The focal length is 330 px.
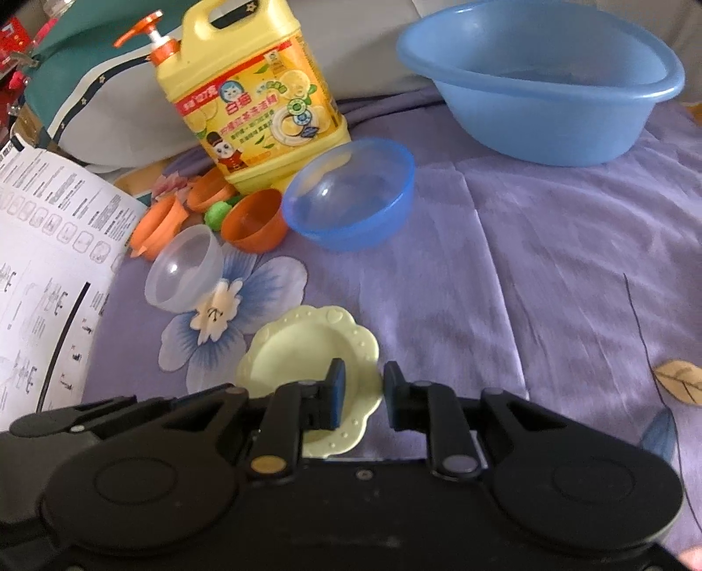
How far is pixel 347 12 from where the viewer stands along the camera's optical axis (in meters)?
0.29

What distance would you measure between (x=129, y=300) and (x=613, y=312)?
48.9cm

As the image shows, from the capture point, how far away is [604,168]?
202mm

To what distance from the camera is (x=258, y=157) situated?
0.30 meters

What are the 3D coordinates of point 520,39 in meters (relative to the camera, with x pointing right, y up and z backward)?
(0.186, 0.298, -0.267)

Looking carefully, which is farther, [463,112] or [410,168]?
[463,112]

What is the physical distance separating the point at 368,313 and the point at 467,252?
0.08 metres

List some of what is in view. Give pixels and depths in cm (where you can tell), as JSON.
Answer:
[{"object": "yellow dish soap jug", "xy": [254, 101], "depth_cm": 25.0}, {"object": "printed sheet", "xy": [48, 263]}]

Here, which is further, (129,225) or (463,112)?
(129,225)

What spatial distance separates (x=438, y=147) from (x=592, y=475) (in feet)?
0.97

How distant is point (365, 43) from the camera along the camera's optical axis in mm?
311

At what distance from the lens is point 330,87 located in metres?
0.34

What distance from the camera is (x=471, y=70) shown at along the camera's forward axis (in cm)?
29.9

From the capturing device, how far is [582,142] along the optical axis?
7.20 inches

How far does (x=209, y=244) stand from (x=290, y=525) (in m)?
0.26

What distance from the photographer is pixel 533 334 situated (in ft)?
0.54

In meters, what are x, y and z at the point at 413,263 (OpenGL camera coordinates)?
(0.034, 0.018, -0.222)

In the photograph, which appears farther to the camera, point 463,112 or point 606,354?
point 463,112
